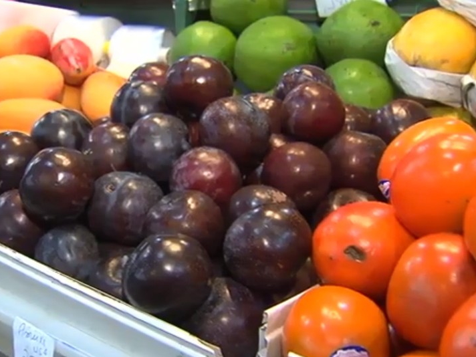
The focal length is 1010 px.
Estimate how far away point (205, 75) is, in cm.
82.5
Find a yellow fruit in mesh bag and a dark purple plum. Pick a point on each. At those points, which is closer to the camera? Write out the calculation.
Yellow fruit in mesh bag: pixel (439, 41), depth ≈ 95.2 cm
Dark purple plum: pixel (168, 277), depth ≈ 70.3 cm
Compare the depths: 70.3 < 95.2
Answer: dark purple plum
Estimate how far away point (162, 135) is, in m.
0.797
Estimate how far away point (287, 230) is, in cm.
71.8
